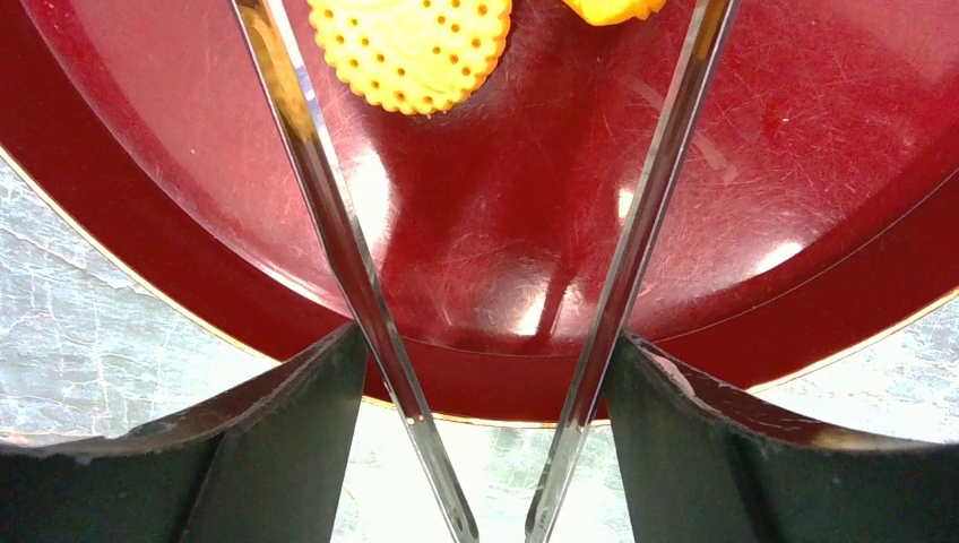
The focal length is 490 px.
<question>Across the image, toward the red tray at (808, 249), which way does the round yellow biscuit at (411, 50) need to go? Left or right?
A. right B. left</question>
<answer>A</answer>
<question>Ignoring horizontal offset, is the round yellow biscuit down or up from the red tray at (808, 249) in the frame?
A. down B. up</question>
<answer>B</answer>
